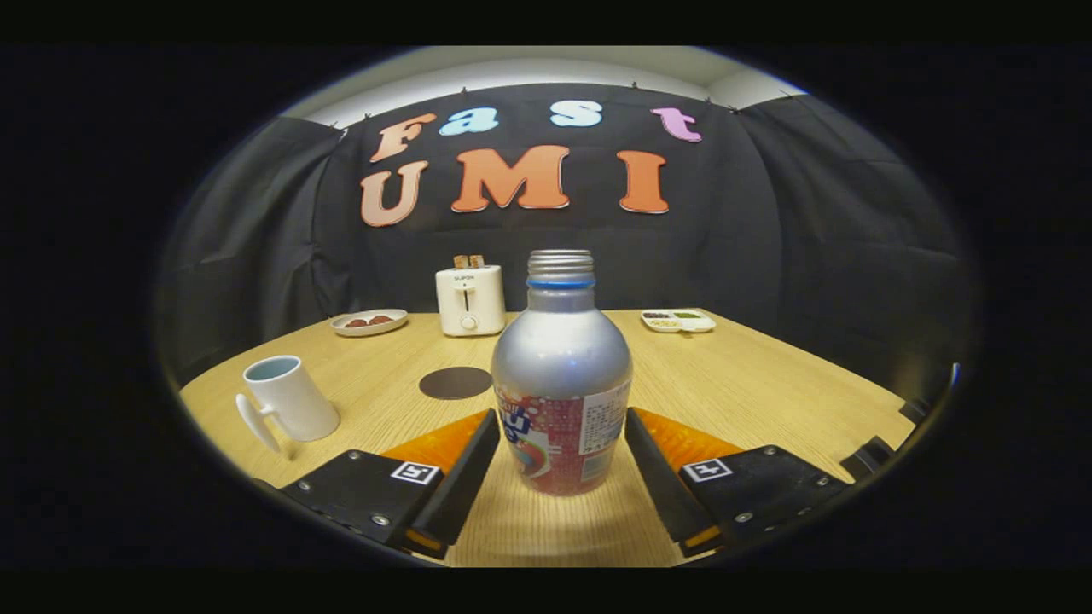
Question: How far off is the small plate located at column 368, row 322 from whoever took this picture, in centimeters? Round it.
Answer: 58cm

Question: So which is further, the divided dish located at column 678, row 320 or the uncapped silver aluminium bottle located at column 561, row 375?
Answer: the divided dish

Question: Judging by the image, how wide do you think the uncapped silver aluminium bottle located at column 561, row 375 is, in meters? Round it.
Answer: 0.06m

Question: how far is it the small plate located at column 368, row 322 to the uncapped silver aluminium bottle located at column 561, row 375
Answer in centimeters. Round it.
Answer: 67cm

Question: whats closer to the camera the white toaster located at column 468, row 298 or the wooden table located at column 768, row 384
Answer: the wooden table

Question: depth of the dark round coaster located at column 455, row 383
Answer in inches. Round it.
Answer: 14in

